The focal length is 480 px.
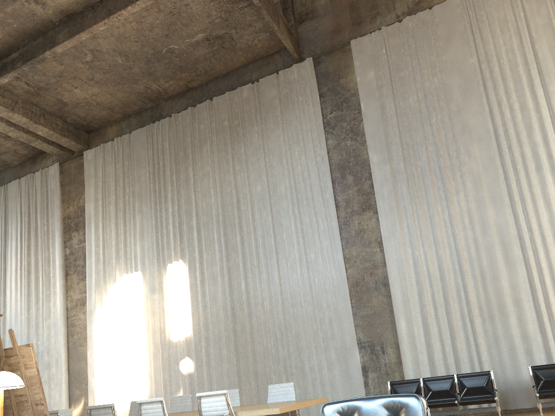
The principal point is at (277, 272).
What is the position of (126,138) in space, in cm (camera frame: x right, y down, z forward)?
(-446, -393, 1403)

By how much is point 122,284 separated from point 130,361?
2134mm

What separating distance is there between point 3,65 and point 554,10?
478 inches

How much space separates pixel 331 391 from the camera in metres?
10.2

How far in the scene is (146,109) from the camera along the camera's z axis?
14.1m

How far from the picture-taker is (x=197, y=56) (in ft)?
39.9

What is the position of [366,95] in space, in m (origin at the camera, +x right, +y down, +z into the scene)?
(2.02, -4.04, 10.87)

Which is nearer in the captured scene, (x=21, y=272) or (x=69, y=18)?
(x=69, y=18)

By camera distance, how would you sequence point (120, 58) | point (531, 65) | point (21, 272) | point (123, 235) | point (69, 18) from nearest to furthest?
point (531, 65) < point (69, 18) < point (120, 58) < point (123, 235) < point (21, 272)

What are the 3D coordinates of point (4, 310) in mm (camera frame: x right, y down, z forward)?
(-8733, 1208, 15243)

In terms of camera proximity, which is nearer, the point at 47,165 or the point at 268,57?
the point at 268,57

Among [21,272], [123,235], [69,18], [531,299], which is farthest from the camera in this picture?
[21,272]

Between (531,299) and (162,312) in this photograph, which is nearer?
(531,299)

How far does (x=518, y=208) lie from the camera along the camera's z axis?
9054 millimetres

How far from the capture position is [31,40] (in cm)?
1100

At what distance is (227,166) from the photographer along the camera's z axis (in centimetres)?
1226

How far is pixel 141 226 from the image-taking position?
1322cm

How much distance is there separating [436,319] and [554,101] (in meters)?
4.73

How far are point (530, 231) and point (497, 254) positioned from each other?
710 millimetres

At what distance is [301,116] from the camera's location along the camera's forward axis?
455 inches

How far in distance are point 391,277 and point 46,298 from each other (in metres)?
10.4

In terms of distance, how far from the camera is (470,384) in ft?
27.1

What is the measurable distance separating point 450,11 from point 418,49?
3.30ft
